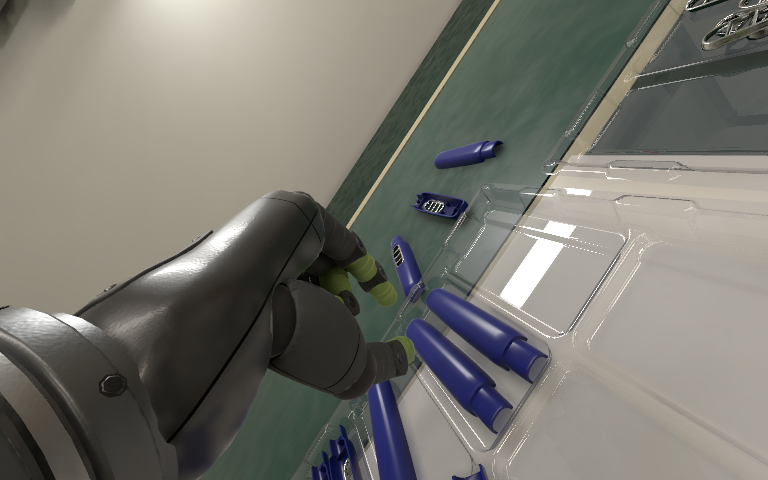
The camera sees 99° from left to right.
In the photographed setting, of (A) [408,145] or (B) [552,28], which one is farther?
(A) [408,145]

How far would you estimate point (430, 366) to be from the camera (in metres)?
0.25

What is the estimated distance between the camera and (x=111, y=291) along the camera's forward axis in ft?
0.24

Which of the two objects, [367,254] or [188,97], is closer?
[367,254]

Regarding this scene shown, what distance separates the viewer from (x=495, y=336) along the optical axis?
210 millimetres

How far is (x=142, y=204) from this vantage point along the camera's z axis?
0.86m

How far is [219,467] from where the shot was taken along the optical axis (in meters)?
0.56

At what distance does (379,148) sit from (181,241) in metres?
0.60

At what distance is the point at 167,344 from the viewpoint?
2.58 inches

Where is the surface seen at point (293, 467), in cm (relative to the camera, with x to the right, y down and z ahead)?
(-10.1, 25.3, 36.4)

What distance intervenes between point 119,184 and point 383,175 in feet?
2.28

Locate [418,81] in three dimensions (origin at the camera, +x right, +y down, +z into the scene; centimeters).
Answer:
(9.2, -42.3, 87.2)

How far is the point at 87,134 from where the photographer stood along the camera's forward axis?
79.3 cm

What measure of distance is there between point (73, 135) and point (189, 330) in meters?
1.04

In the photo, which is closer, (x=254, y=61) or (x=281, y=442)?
(x=281, y=442)

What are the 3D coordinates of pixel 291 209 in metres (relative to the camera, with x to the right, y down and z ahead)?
(-0.034, -0.011, 0.121)

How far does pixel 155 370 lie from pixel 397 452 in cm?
21.7

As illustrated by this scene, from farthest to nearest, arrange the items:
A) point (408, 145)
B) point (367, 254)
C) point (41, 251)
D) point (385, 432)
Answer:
point (41, 251), point (408, 145), point (385, 432), point (367, 254)

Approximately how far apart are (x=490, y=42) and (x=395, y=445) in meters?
0.62

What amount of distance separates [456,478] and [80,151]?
105.4 centimetres

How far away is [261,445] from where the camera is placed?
466 millimetres

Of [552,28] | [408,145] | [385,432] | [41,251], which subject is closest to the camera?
[385,432]

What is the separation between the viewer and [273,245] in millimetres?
102
